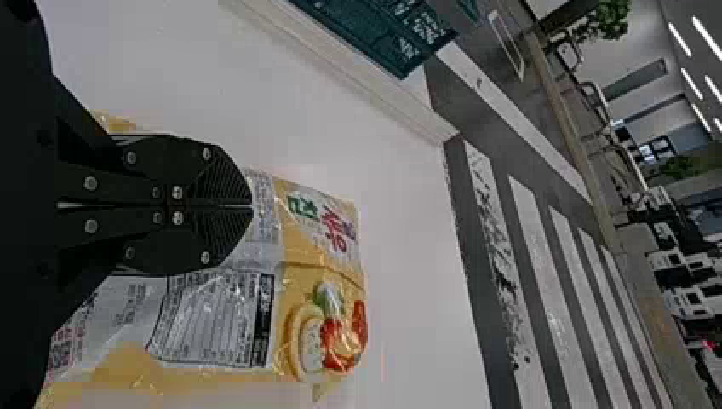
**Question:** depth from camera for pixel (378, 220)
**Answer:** Around 458 millimeters.

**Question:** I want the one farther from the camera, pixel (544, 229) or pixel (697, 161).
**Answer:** Pixel (697, 161).

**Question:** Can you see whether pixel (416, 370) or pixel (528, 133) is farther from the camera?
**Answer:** Pixel (528, 133).

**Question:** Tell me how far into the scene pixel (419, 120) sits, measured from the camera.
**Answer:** Around 606 millimeters.

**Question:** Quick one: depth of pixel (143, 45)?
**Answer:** Around 316 millimeters.

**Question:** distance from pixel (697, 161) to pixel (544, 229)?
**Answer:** Around 9984 millimeters.

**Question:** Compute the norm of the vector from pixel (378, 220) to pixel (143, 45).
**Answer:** Around 296 millimeters.

